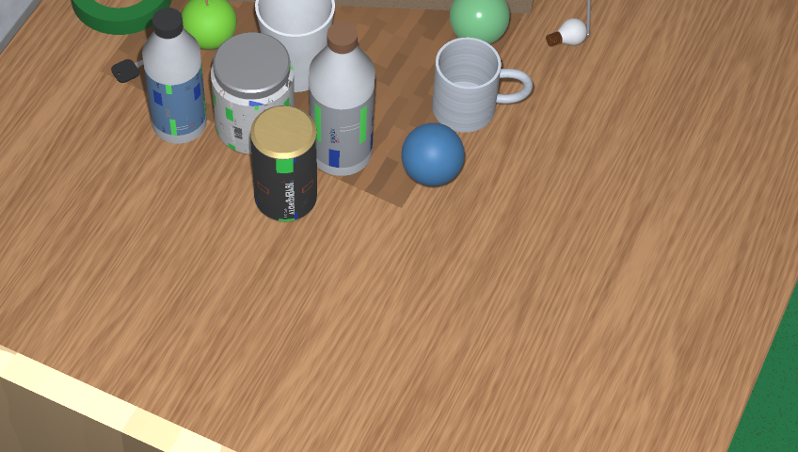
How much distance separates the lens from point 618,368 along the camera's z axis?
5.930ft

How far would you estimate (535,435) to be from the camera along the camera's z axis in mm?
1764

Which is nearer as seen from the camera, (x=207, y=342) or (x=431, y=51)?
(x=207, y=342)

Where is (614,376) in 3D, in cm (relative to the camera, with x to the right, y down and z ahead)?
(21.4, 15.0, 180.3)

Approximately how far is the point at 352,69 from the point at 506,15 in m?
0.27

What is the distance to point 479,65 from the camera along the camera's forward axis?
1.96 m

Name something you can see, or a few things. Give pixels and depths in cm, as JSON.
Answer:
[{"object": "bottle", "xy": [343, 102], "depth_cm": 181.4}, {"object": "bulb", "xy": [568, 33], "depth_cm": 200.8}]

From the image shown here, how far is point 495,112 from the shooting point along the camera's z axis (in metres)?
1.98

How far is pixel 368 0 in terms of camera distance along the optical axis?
2.04 metres

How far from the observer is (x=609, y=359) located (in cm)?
181.3

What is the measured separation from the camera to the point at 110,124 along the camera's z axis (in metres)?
1.95

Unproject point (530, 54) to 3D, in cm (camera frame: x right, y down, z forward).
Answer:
(14.7, -19.2, 202.1)

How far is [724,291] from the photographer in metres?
1.86

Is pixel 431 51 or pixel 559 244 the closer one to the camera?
pixel 559 244

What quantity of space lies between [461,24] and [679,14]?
10.39 inches

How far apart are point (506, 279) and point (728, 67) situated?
0.38 m
